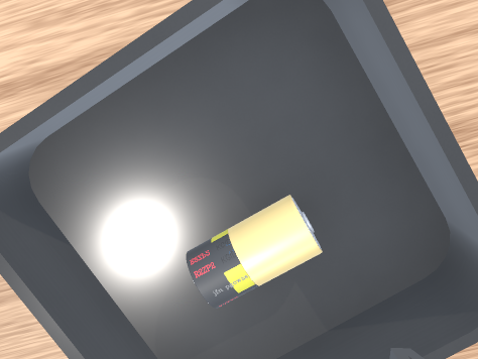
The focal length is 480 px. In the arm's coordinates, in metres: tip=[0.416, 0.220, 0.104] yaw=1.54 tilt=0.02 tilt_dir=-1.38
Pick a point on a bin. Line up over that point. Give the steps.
Bin: pixel (220, 162)
Where the gripper would land: (207, 180)
Gap right in the image ≈ 0.007 m
Gap up in the image ≈ 0.009 m
Image right, in the arm's axes = (cos(yaw), sin(yaw)) = (cos(1.54), sin(1.54)) = (0.031, 1.000)
Image up, in the arm's axes = (-sin(yaw), cos(yaw)) = (-1.000, 0.031)
Move = gap right * image right + gap up * image up = 0.007 * (0.031, 1.000) + 0.009 * (-1.000, 0.031) = (-0.009, 0.007) m
Target = tip + move = (0.416, 0.220) + (-0.009, 0.007) = (0.407, 0.227) m
Length of the move = sqrt((-0.009)^2 + 0.007^2) = 0.011 m
Lined up before moving (within 0.02 m)? 0.011 < 0.02, so yes
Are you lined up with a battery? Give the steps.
Battery: pixel (252, 252)
Where the gripper would land: (207, 180)
Gap right in the image ≈ 0.024 m
Gap up in the image ≈ -0.027 m
Image right, in the arm's axes = (cos(yaw), sin(yaw)) = (cos(1.54), sin(1.54)) = (0.031, 1.000)
Image up, in the arm's axes = (-sin(yaw), cos(yaw)) = (-1.000, 0.031)
Move = gap right * image right + gap up * image up = 0.024 * (0.031, 1.000) + (-0.027) * (-1.000, 0.031) = (0.028, 0.023) m
Target = tip + move = (0.416, 0.220) + (0.028, 0.023) = (0.444, 0.243) m
Length of the move = sqrt(0.028^2 + 0.023^2) = 0.036 m
Lined up (within 0.02 m)? 0.036 >= 0.02, so no
